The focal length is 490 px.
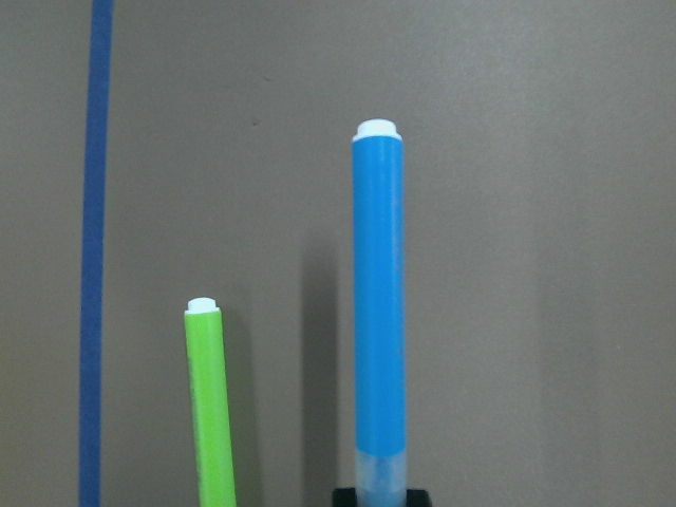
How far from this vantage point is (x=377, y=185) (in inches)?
4.97

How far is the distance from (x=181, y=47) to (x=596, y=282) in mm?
210

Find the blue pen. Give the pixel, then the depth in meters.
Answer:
(377, 306), 0.127 meters

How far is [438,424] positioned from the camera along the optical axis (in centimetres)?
20.8

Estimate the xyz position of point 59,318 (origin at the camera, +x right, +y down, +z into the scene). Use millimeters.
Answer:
(-124, 30, 216)

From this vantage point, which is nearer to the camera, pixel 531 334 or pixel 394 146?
pixel 394 146

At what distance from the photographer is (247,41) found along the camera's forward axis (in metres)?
0.219

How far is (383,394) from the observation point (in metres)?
0.128

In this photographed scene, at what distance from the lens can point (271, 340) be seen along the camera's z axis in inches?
8.32

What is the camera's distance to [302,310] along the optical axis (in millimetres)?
212

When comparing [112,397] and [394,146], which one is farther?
[112,397]

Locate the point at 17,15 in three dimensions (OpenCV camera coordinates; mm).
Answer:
(-148, -109, 224)

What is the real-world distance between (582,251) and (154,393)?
7.68 inches

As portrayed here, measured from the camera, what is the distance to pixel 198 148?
0.217m

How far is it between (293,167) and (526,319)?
121 mm

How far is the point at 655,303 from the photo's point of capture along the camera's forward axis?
0.207 metres

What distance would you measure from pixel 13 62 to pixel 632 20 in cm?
27.9
